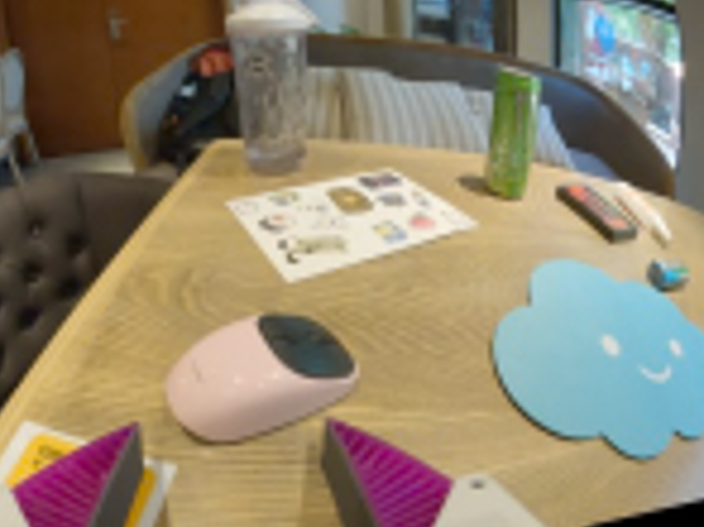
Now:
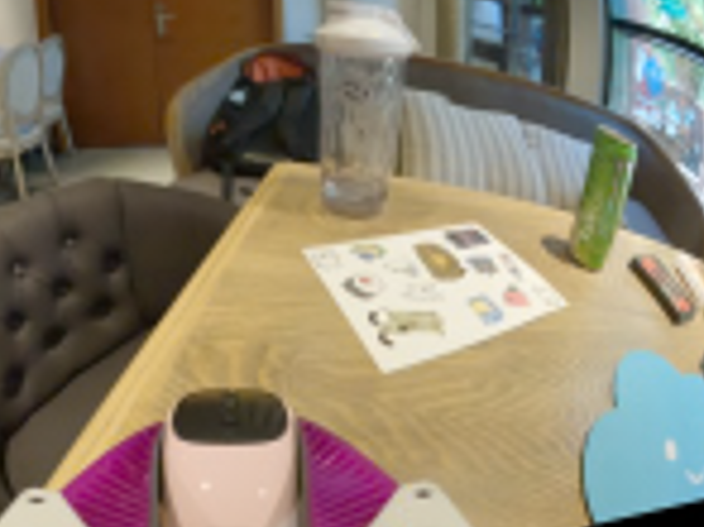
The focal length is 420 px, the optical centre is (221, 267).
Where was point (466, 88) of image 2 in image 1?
[407, 61]
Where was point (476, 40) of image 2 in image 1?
[423, 17]
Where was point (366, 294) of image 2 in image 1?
[278, 228]
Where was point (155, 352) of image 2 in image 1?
[101, 286]
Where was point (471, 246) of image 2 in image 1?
[383, 187]
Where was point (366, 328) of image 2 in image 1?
[275, 252]
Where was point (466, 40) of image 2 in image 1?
[413, 18]
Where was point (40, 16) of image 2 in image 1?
out of view
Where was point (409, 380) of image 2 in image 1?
[311, 287]
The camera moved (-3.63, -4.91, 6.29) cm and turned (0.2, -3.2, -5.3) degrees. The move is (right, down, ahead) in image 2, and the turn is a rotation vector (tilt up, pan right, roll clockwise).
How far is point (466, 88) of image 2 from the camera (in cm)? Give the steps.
In image 1: (407, 61)
Lens distortion: too large to triangulate
Depth by eye ≈ 113.0 cm
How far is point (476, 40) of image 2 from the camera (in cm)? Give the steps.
In image 1: (423, 17)
Lens distortion: too large to triangulate
Depth by eye ≈ 179.2 cm
